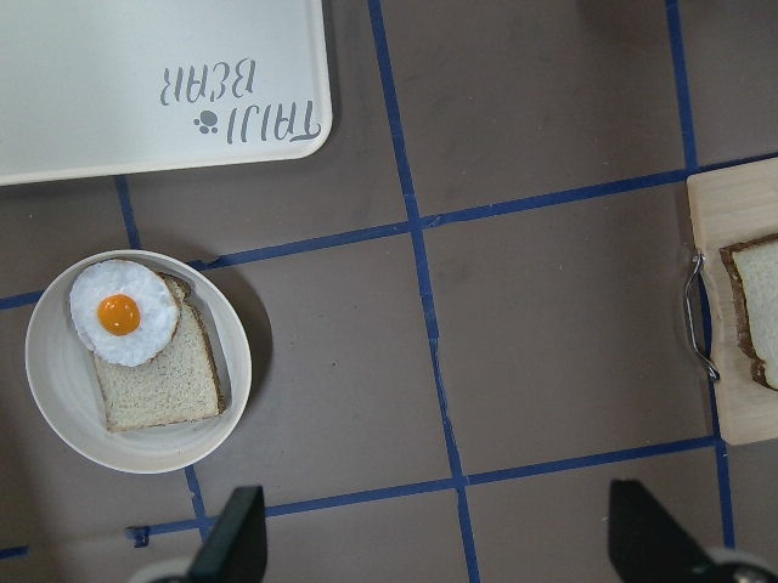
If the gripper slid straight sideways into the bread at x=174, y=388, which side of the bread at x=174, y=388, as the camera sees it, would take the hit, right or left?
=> right
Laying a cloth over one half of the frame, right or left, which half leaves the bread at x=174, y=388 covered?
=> left
